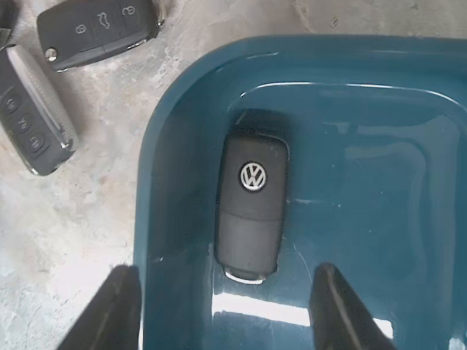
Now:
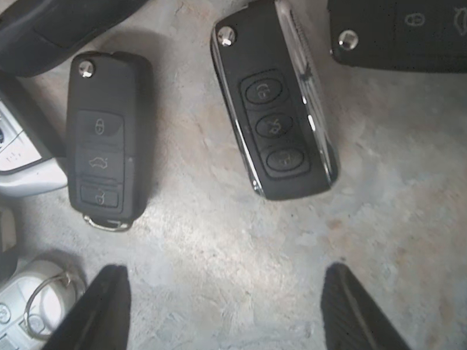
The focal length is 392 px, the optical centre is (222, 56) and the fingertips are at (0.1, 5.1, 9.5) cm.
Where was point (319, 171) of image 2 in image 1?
[56, 142]
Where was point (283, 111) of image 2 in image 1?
[25, 112]
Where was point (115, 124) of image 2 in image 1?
out of view
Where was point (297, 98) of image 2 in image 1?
[29, 100]
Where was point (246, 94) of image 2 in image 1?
[3, 110]
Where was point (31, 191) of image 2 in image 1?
out of view
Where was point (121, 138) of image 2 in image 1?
out of view
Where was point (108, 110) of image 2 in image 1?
out of view
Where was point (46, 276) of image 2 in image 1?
out of view
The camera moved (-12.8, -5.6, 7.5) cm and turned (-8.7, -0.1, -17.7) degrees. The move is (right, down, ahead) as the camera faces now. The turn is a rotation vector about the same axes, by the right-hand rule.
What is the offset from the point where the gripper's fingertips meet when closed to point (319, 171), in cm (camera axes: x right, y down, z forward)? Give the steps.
Match in image 1: (56, 142)
Lens distortion: small
Without the rotation = (56, 142) rotated by (8.7, 0.1, 17.7) degrees = (50, 29)
Shift in x = 50 - 319 = -269 px
Pixels from centre = 50 - 222 = -172 px
Depth = (focal length · move right - pixels from centre · move ahead) / shift = (392 · (-12.8) - (-172) · 7.5) / (-269) = (-5017.6 - (-1290)) / (-269) = -3727.6 / (-269) = 13.9 cm
Right of the camera ≈ 3.5 cm
Down from the camera ≈ 3.8 cm
From the fingertips = (right, down, depth) - fingertips = (3.5, 3.8, 13.9) - (0.1, 5.1, 9.5) = (3.4, -1.3, 4.4) cm
Would closing now pinch that exact spot? no
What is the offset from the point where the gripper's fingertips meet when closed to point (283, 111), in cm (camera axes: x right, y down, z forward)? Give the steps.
Match in image 1: (25, 112)
Lens distortion: small
Without the rotation = (25, 112) rotated by (8.7, 0.1, 17.7) degrees = (27, -9)
Shift in x = 27 - 283 = -256 px
Pixels from centre = 27 - 222 = -195 px
Depth = (focal length · move right - pixels from centre · move ahead) / shift = (392 · (-12.8) - (-195) · 7.5) / (-256) = (-5017.6 - (-1462.5)) / (-256) = -3555.1 / (-256) = 13.9 cm
Right of the camera ≈ 2.2 cm
Down from the camera ≈ 1.8 cm
From the fingertips = (right, down, depth) - fingertips = (2.2, 1.8, 13.9) - (0.1, 5.1, 9.5) = (2.1, -3.3, 4.4) cm
Would closing now pinch that exact spot? no
